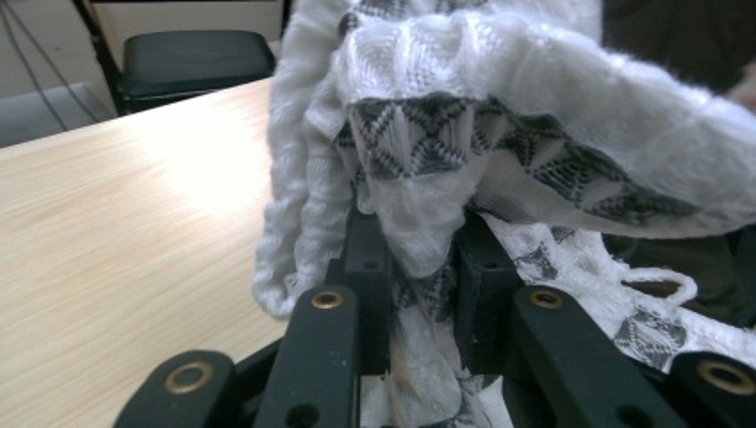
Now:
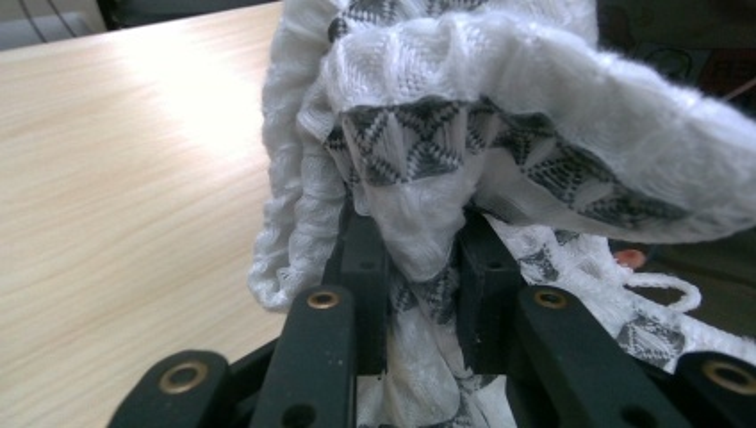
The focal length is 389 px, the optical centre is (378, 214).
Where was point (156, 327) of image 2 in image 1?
hidden
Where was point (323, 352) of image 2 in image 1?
on the gripper
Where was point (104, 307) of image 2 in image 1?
[127, 371]
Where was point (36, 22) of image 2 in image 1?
[48, 95]
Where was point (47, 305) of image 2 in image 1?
[77, 372]
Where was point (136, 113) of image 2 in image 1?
[149, 190]
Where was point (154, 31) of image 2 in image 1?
[162, 112]
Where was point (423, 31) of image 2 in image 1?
moved
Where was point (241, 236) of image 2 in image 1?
[246, 298]
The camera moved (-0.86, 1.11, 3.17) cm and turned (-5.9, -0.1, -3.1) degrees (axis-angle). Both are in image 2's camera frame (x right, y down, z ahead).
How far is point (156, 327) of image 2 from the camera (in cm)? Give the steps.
Same point in image 1: hidden, so can't triangulate
Estimated depth ≈ 17.8 cm
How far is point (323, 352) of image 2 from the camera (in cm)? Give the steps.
Same point in image 1: it moves with the camera, so can't triangulate
Estimated depth ≈ 5.6 cm
